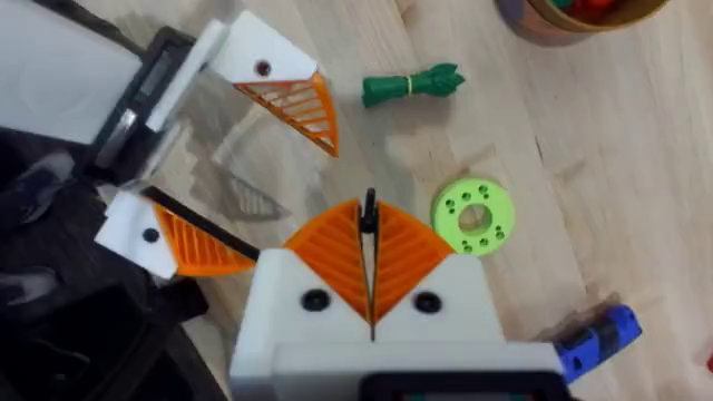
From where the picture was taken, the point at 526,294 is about 49.0 cm away.
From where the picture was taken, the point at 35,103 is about 18.5 cm away.
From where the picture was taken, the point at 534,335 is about 50.4 cm away.
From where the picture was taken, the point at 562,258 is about 48.4 cm away.
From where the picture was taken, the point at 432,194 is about 45.3 cm away.
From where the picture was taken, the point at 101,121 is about 21.8 cm away.
